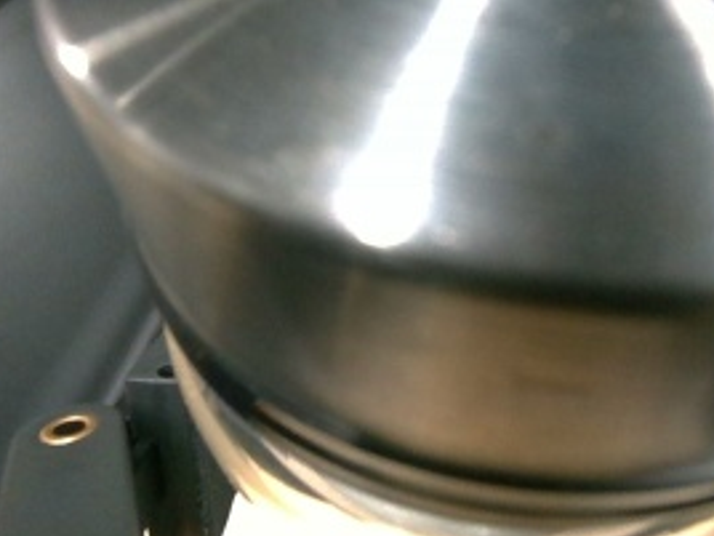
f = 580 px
(1) Along the viewing direction, how far away is point 43,302, in cm? Number only.
Solution: 21
(2) Length of the straight line joining point 43,302 and point 30,201, in cm? Number only.
Solution: 5
(3) Range to point 3,161, in cm? Number only.
Solution: 26
